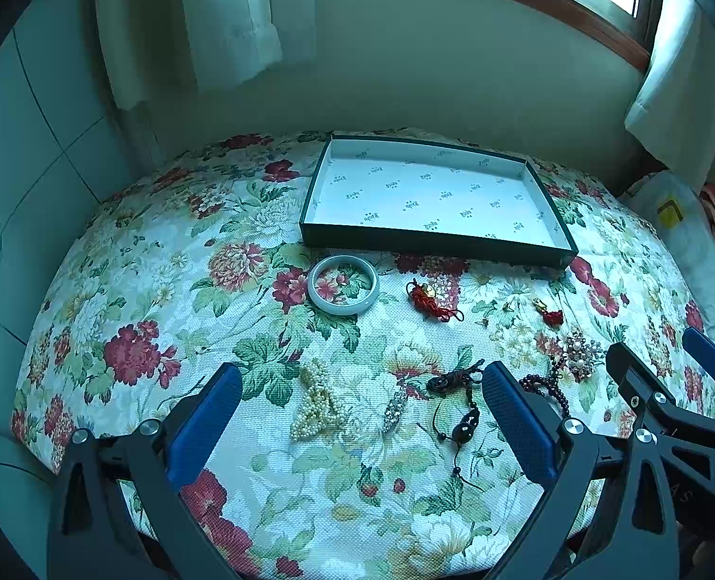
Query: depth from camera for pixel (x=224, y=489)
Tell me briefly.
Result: Depth: 175 millimetres.
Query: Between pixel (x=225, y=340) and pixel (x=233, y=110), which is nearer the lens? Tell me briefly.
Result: Pixel (x=225, y=340) is closest.
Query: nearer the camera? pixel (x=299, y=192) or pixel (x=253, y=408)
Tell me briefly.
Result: Pixel (x=253, y=408) is closer to the camera.
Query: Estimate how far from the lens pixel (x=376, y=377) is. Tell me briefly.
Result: Estimated at 237 millimetres.
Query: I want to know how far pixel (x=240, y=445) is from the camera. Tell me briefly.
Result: Its depth is about 199 millimetres.
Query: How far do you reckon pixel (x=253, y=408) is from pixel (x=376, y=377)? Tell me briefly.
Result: They're about 107 millimetres apart.
